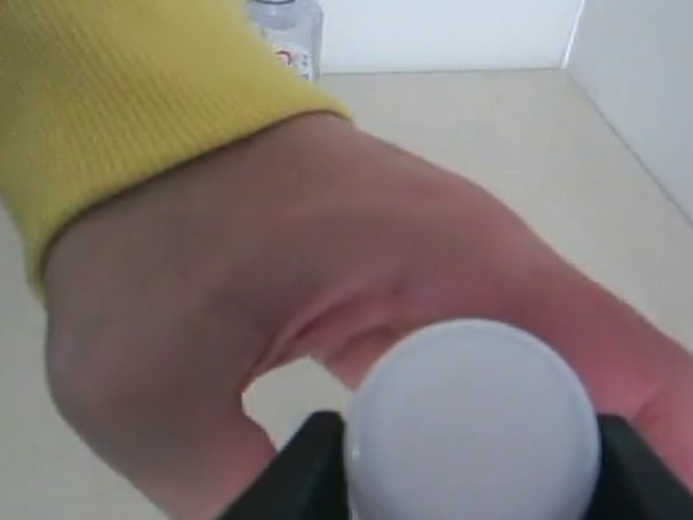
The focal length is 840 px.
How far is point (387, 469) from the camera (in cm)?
10.1
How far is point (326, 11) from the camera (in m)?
0.824
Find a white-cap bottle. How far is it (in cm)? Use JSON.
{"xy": [470, 439], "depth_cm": 10.2}
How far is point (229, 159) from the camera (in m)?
0.152
